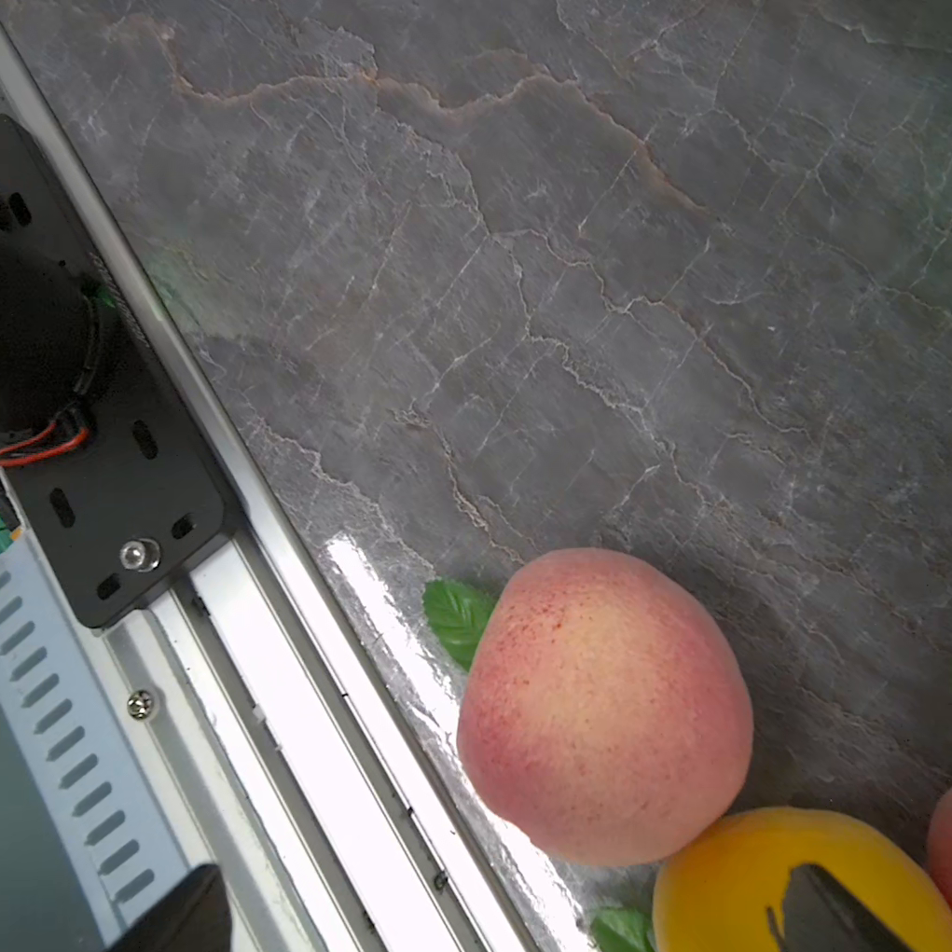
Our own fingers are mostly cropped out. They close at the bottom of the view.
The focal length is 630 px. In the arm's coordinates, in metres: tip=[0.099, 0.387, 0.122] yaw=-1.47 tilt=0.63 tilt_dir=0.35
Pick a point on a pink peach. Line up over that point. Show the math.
Pink peach: pixel (604, 706)
Where the gripper would land: (538, 820)
Offset right in the picture ≈ 0.016 m
Offset up in the picture ≈ 0.025 m
Picture right, in the arm's axes = (cos(yaw), sin(yaw)) = (cos(-1.47), sin(-1.47)) = (0.101, -0.995)
Picture up, in the arm's axes = (-sin(yaw), cos(yaw)) = (0.995, 0.101)
Move = offset right * picture right + offset up * picture up = 0.016 * (0.101, -0.995) + 0.025 * (0.995, 0.101) = (0.026, -0.013) m
Target = tip + move = (0.099, 0.387) + (0.026, -0.013) = (0.125, 0.374) m
Length of the move = sqrt(0.026^2 + (-0.013)^2) = 0.029 m
Lined up before the move (within 0.02 m)? 0.029 >= 0.02, so no
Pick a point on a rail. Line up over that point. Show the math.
Rail: pixel (308, 776)
Where the gripper would land: (538, 820)
Offset right in the picture ≈ -0.089 m
Offset up in the picture ≈ -0.007 m, after correcting for the viewing angle (in raw pixels, the point is above the landing spot)
Picture right, in the arm's axes = (cos(yaw), sin(yaw)) = (cos(-1.47), sin(-1.47)) = (0.101, -0.995)
Picture up, in the arm's axes = (-sin(yaw), cos(yaw)) = (0.995, 0.101)
Move = offset right * picture right + offset up * picture up = -0.089 * (0.101, -0.995) + (-0.007) * (0.995, 0.101) = (-0.016, 0.088) m
Target = tip + move = (0.099, 0.387) + (-0.016, 0.088) = (0.083, 0.475) m
Length of the move = sqrt((-0.016)^2 + 0.088^2) = 0.089 m
Lined up before the move (within 0.02 m)? 0.089 >= 0.02, so no
